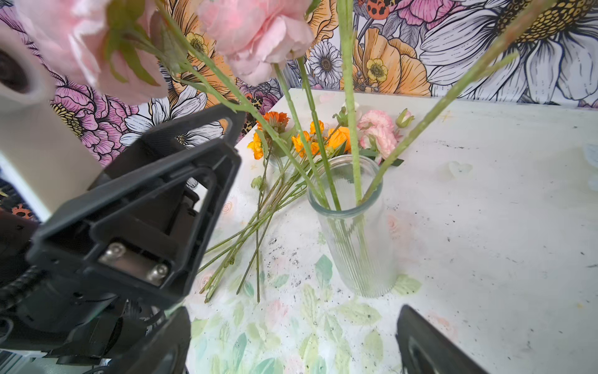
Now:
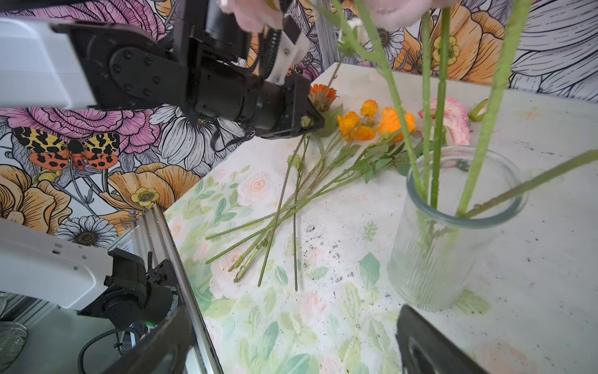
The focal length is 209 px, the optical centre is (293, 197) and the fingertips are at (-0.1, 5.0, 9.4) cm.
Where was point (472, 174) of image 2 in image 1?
[356, 175]
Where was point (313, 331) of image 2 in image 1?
[276, 335]
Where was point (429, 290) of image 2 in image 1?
[362, 278]
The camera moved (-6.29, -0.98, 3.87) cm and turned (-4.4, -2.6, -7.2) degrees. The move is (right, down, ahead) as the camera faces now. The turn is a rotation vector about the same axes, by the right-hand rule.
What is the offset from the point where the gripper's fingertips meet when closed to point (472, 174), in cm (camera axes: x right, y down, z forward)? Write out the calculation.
Same point in image 1: (356, 175)
Lens distortion: small
Without the rotation = (356, 175) rotated by (4.4, 2.6, 7.2) degrees = (371, 167)
Disparity in x = 371 − 472 = -101 px
Pixels from centre = 371 − 293 = 78 px
Depth = (focal length × move right − pixels from centre × move ahead) ÷ disparity = (209 × (-6.29) − 78 × 3.87) ÷ (-101) = (-1314.61 − 301.86) ÷ (-101) = -1616.47 ÷ (-101) = 16.0 cm
Right of the camera = (x − centre x) × depth ÷ focal length = (472 − 293) × 16.0 ÷ 209 = 13.7 cm
Down from the camera = (y − centre y) × depth ÷ focal length = (174 − 197) × 16.0 ÷ 209 = -1.8 cm
From the fingertips = (right, down, depth) − fingertips = (13.7, -1.8, 16.0) − (-0.1, 5.0, 9.4) = (13.8, -6.8, 6.6) cm
Is that point where the fingertips would close? no
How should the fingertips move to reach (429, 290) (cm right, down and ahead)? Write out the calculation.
Same point in image 1: (362, 278)
Lens distortion: small
Without the rotation = (362, 278) rotated by (4.4, 2.6, 7.2) degrees = (361, 270)
Disparity in x = 361 − 429 = -68 px
Pixels from centre = 361 − 293 = 68 px
Depth = (focal length × move right − pixels from centre × move ahead) ÷ disparity = (209 × (-6.29) − 68 × 3.87) ÷ (-68) = (-1314.61 − 263.16) ÷ (-68) = -1577.77 ÷ (-68) = 23.2 cm
Right of the camera ≈ 15.2 cm
Down from the camera ≈ 9.6 cm
From the fingertips = (right, down, depth) − fingertips = (15.2, 9.6, 23.2) − (-0.1, 5.0, 9.4) = (15.3, 4.6, 13.8) cm
Is that point where the fingertips would close? no
